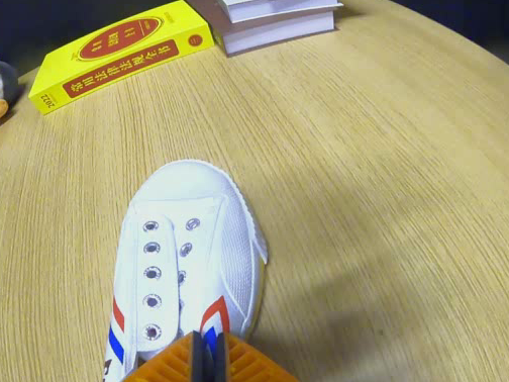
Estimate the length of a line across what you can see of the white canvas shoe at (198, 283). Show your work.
Actual size ≈ 7.8 cm
Opposite edges: (114, 273), (261, 291)
Size in the image = √((261 − 114)² + (291 − 273)²) = 148 px
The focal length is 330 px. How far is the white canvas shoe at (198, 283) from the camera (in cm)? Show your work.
Distance from the camera = focal length × actual size / size in the image = 330 × 7.8 / 148 = 17.4 cm
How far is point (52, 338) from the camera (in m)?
0.21
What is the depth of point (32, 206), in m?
0.31
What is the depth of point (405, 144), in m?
0.22
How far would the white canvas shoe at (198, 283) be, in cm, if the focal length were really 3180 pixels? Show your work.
Distance from the camera = focal length × actual size / size in the image = 3180 × 7.8 / 148 = 167.6 cm
